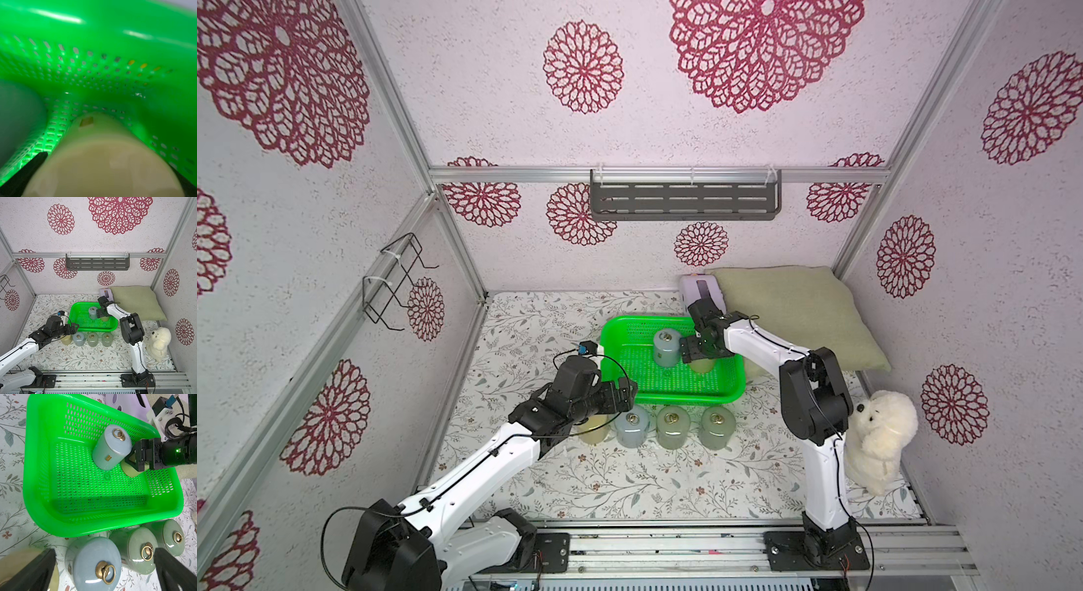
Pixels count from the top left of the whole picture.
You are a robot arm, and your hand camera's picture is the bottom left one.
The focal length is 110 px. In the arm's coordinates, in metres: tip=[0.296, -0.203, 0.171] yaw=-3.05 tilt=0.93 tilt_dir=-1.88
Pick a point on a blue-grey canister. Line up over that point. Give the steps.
Blue-grey canister: at (111, 448)
Where the gripper would land: (81, 546)
Gap right in the picture ≈ 0.051 m
Gap up in the picture ≈ 0.188 m
Picture right, in the arm's axes = (cos(yaw), sin(yaw)) = (cos(-3.05), sin(-3.05)) = (-0.996, -0.091)
Picture up, in the arm's axes = (-sin(yaw), cos(yaw)) = (0.091, -0.996)
Move = gap right × picture right + gap up × picture up = 0.051 × (-0.996, -0.091) + 0.188 × (0.091, -0.996) = (-0.034, -0.192) m
Target = tip + move = (0.296, -0.203) + (-0.034, -0.192) = (0.262, -0.395) m
Distance to move = √((-0.034)² + (-0.192)²) = 0.195 m
Lined up before moving (within 0.02 m)? 0.195 ≥ 0.02, so no
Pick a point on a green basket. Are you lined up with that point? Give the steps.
Green basket: at (111, 527)
Where the gripper would land: (81, 546)
Gap right in the picture ≈ 0.043 m
Gap up in the picture ≈ 0.027 m
Picture right, in the arm's axes = (cos(yaw), sin(yaw)) = (cos(-3.05), sin(-3.05)) = (-0.996, -0.091)
Picture up, in the arm's axes = (-sin(yaw), cos(yaw)) = (0.091, -0.996)
Move = gap right × picture right + gap up × picture up = 0.043 × (-0.996, -0.091) + 0.027 × (0.091, -0.996) = (-0.040, -0.031) m
Target = tip + move = (0.296, -0.203) + (-0.040, -0.031) = (0.256, -0.234) m
Distance to move = √((-0.040)² + (-0.031)²) = 0.051 m
Lined up (within 0.02 m)? 0.051 ≥ 0.02, so no
